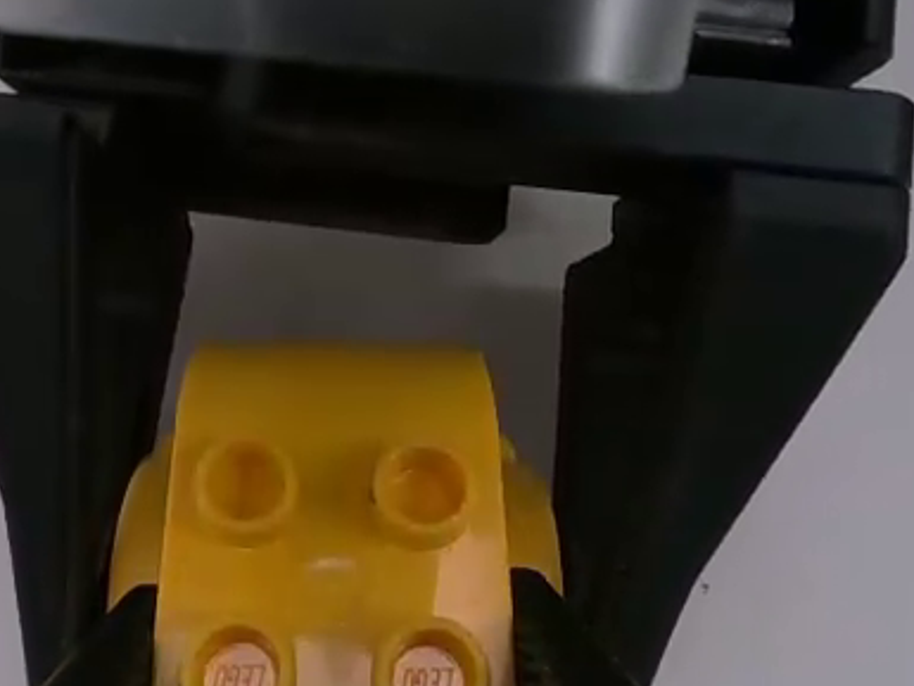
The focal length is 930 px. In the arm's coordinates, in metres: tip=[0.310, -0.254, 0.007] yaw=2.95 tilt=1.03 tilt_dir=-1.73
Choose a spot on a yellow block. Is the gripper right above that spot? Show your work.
Yellow block: at (333, 528)
Spot straight below the gripper: (333, 632)
Error right in the image ≈ 0.001 m
Error up in the image ≈ 0.007 m
Image right, in the arm's axes = (cos(yaw), sin(yaw)) = (cos(2.95), sin(2.95)) = (-0.982, 0.190)
Image up, in the arm's axes = (-sin(yaw), cos(yaw)) = (-0.190, -0.982)
Move = error right × image right + error up × image up = 0.001 × (-0.982, 0.190) + 0.007 × (-0.190, -0.982) = (-0.002, -0.007) m
New position = tip + move = (0.310, -0.254) + (-0.002, -0.007) = (0.308, -0.261) m
Length of the move = √((-0.002)² + (-0.007)²) = 0.007 m
Lined up (within 0.02 m)? 0.007 < 0.02, so yes
